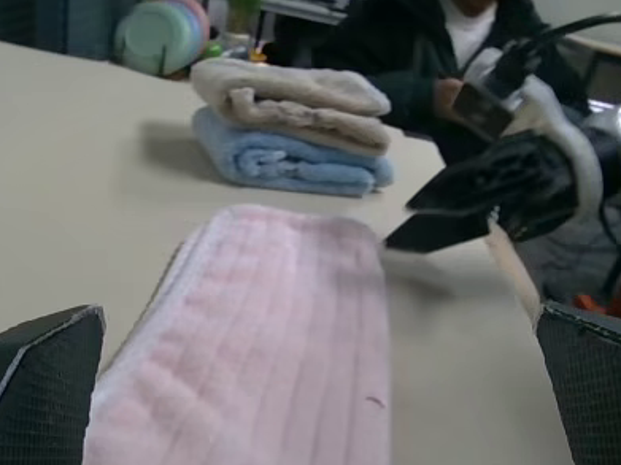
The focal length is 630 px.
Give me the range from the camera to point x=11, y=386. About 2.6 inches.
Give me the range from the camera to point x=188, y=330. About 11.6 inches.
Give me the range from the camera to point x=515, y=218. About 15.7 inches.
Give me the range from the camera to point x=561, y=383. About 3.8 inches.
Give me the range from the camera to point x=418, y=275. About 16.6 inches.
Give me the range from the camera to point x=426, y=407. About 11.5 inches.
